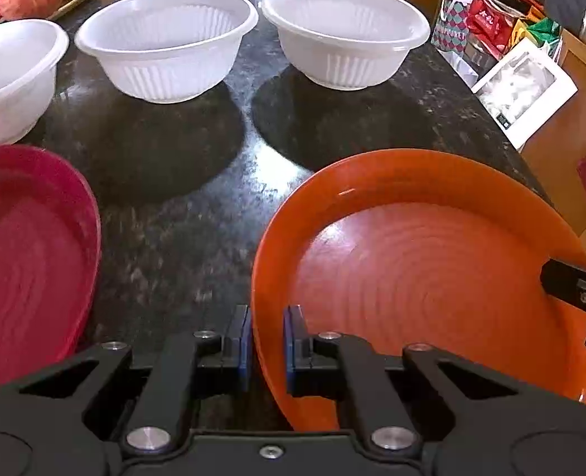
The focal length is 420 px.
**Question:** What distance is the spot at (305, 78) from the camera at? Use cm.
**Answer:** 30.0 cm.

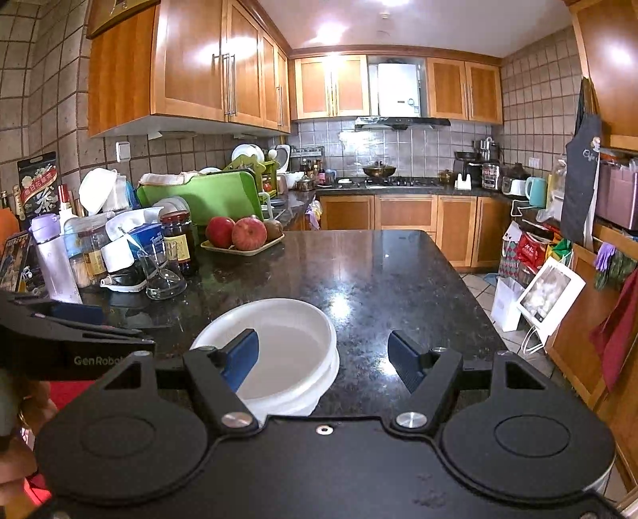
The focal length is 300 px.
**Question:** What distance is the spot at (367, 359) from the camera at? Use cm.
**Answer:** 30.4 cm.

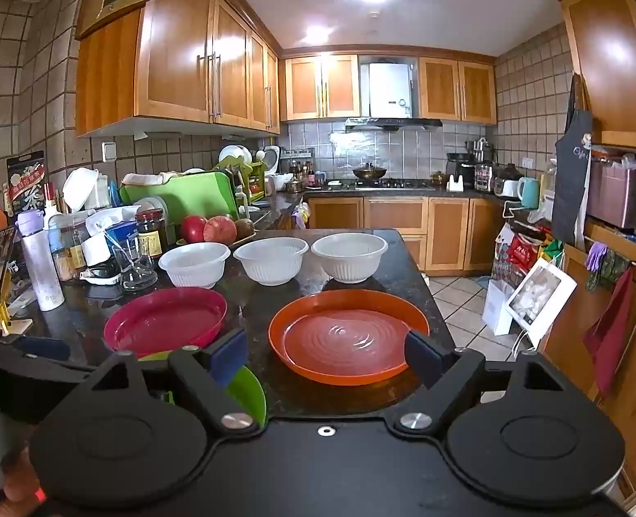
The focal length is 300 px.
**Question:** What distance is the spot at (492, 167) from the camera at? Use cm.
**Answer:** 224.8 cm.

